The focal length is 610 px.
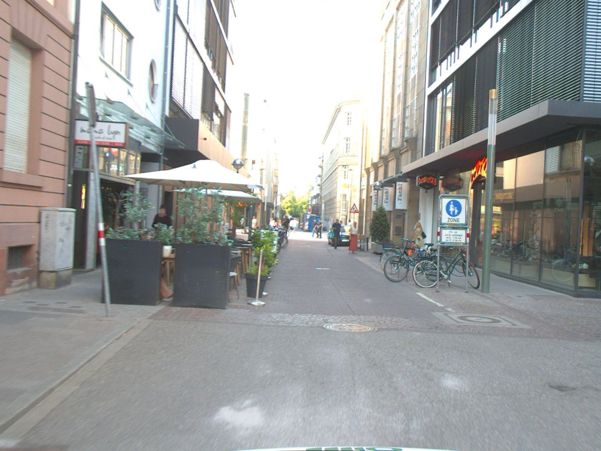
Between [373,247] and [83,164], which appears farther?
[373,247]

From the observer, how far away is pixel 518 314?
11005 millimetres

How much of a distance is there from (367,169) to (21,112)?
42.6 meters

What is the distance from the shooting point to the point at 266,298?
12072 mm

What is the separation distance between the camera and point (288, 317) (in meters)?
9.67

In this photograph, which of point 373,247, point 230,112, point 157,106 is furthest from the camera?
point 230,112

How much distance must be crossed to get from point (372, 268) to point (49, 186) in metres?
13.1

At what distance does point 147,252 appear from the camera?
988 centimetres

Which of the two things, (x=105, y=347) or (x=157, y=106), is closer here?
(x=105, y=347)

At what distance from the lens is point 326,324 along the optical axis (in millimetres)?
9043

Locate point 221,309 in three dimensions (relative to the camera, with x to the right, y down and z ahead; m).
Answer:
(-1.27, 1.29, 9.89)

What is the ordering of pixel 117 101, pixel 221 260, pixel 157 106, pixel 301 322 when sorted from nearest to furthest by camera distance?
pixel 301 322
pixel 221 260
pixel 117 101
pixel 157 106

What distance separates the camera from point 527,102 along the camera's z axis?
1680 cm

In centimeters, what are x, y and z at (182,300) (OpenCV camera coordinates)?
(-190, 115, 989)

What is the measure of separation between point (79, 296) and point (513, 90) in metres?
13.8

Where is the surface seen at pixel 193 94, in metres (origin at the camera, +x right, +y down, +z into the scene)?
(-4.52, -5.28, 25.75)

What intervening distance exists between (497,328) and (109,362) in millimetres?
5813

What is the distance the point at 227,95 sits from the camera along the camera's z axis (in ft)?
125

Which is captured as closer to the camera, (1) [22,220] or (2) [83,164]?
(1) [22,220]

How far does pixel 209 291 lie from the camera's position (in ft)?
32.6

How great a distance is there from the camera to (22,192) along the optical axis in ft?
34.2

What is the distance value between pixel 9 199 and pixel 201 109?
18.6m

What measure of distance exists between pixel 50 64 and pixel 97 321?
17.7 ft
